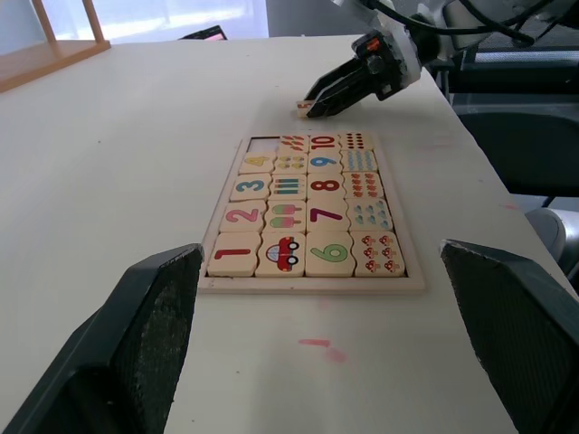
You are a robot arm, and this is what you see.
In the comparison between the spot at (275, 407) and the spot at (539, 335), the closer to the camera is the spot at (539, 335).
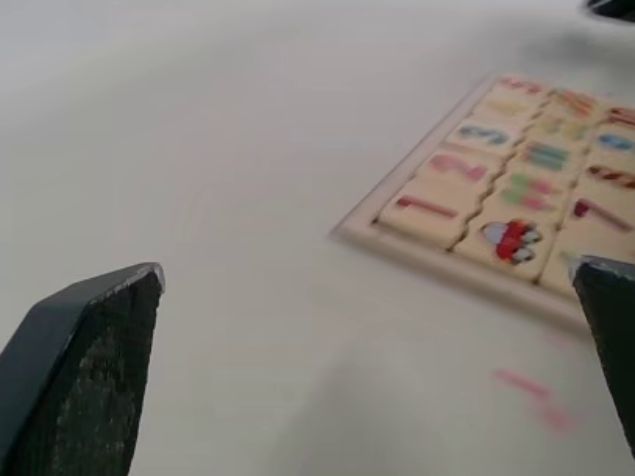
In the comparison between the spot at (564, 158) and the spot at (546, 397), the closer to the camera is the spot at (546, 397).
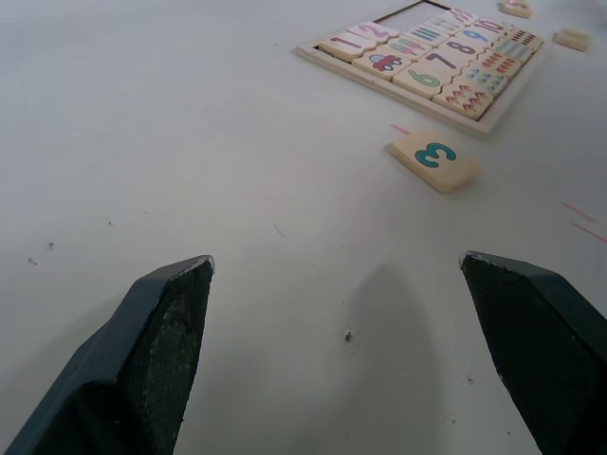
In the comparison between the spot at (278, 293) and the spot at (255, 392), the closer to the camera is the spot at (255, 392).
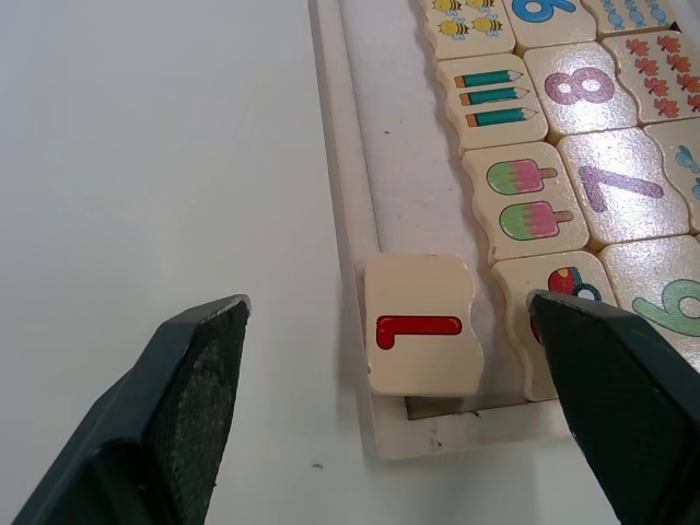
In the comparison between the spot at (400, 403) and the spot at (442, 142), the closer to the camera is the spot at (400, 403).
